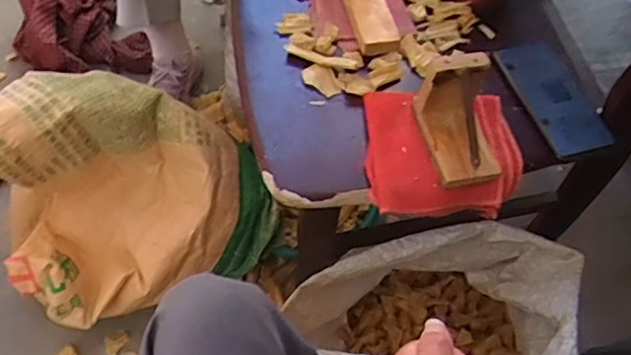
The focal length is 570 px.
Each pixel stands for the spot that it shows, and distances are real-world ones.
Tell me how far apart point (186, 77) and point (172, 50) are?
5.8 centimetres

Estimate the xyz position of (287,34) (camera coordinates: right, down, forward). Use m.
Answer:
(-0.034, -0.171, 0.685)

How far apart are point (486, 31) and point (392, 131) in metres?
0.228

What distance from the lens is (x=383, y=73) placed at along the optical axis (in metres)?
0.659

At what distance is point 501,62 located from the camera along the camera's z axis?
68.2cm

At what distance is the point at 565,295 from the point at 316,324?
0.299 meters

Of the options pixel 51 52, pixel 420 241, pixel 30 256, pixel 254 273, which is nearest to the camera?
pixel 420 241

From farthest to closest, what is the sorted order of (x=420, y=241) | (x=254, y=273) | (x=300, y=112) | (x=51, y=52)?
(x=51, y=52) > (x=254, y=273) > (x=420, y=241) > (x=300, y=112)

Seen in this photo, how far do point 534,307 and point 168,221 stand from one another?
498 mm

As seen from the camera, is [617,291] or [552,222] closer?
[552,222]

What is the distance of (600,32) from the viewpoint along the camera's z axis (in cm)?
85.4

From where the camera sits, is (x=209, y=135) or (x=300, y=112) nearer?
(x=300, y=112)

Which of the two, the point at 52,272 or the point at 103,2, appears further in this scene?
the point at 103,2

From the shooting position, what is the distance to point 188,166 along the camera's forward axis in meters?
0.800

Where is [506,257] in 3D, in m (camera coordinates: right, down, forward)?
(0.256, 0.108, 0.767)

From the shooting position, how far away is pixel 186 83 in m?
1.114

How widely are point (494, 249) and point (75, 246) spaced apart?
2.033 ft

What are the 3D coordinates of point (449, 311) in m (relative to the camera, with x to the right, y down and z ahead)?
(0.204, 0.204, 0.873)

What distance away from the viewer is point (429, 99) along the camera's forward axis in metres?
0.594

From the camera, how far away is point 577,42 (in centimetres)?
86.4

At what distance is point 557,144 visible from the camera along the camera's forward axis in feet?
2.078

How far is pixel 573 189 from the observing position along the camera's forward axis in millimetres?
792

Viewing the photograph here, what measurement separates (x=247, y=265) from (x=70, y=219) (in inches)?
11.46
